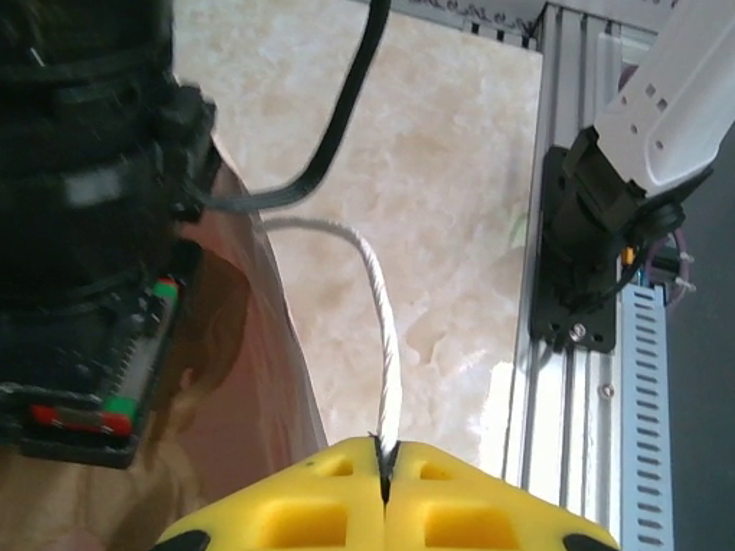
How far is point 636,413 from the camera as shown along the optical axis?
17.24 inches

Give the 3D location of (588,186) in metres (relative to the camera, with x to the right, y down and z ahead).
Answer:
(0.156, -0.062, 0.394)

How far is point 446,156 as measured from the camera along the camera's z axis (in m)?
0.523

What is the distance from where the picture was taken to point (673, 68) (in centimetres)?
28.7

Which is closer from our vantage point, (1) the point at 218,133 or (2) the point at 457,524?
(2) the point at 457,524

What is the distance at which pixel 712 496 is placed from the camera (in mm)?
418

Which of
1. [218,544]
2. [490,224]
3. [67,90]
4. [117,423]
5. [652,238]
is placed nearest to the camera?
[218,544]

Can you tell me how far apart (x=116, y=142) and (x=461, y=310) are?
14.78 inches

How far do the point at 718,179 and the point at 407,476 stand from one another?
0.602 metres

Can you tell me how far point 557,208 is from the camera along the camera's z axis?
46.9cm

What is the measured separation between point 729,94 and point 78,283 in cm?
30.6

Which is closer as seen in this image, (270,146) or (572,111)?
(270,146)

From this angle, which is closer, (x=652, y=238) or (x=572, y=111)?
(x=652, y=238)

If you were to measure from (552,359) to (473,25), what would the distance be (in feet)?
1.337

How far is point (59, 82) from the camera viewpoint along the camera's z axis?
0.299 ft

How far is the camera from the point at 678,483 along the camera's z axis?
0.419 metres

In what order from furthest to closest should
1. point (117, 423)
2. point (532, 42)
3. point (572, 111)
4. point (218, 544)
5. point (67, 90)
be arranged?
point (532, 42) → point (572, 111) → point (117, 423) → point (67, 90) → point (218, 544)

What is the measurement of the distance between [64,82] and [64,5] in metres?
0.012

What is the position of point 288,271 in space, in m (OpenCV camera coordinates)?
(-0.062, -0.003, 0.453)

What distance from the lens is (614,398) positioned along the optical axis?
44.1 centimetres

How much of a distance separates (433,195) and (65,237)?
41.2 centimetres

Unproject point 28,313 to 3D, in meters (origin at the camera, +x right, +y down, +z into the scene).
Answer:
(-0.073, 0.008, 0.123)

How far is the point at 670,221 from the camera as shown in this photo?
371 millimetres
